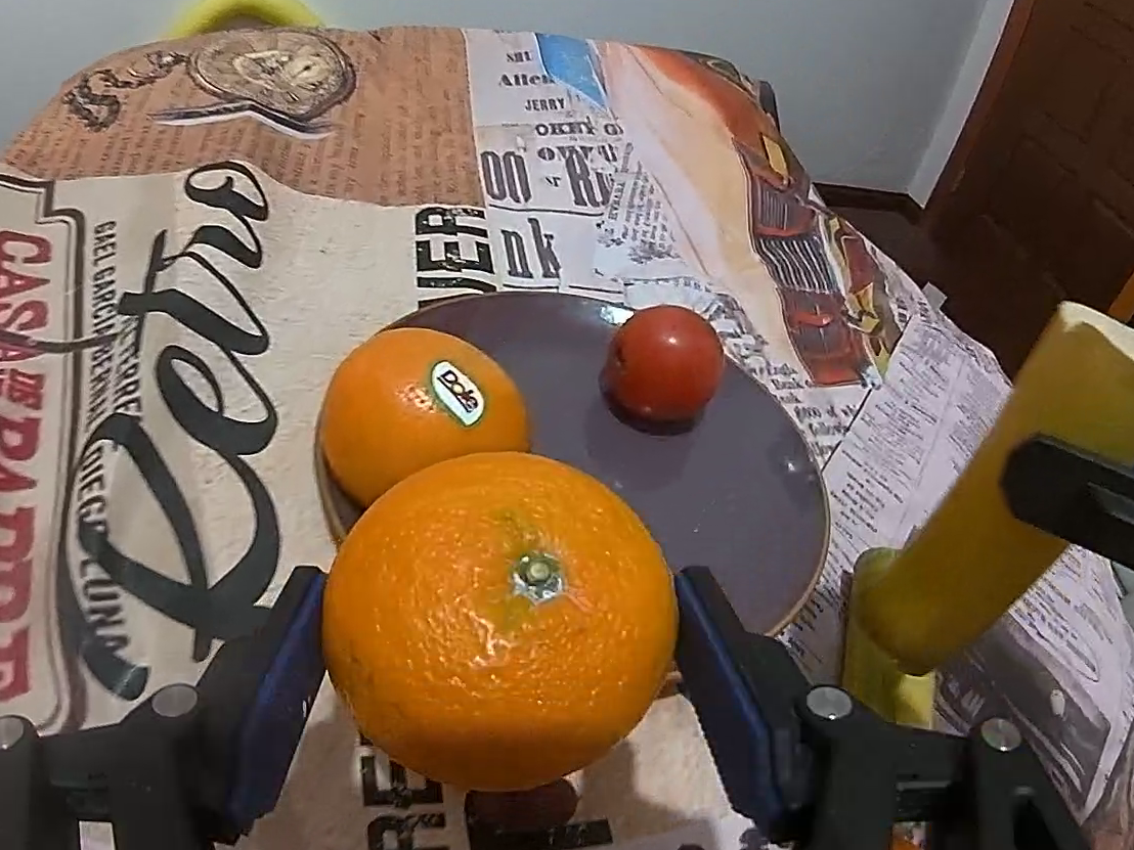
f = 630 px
<question>Towing the small orange at <500, 597> and the smooth red tomato at <665, 362> away from the lens together, is the smooth red tomato at <665, 362> the trailing one?
A) no B) yes</question>
<answer>A) no</answer>
<question>In a depth map where nearer surfaces are rendered brighter, which of the smooth red tomato at <665, 362> or the small orange at <500, 597> would appear darker?
A) the small orange B) the smooth red tomato</question>
<answer>B) the smooth red tomato</answer>
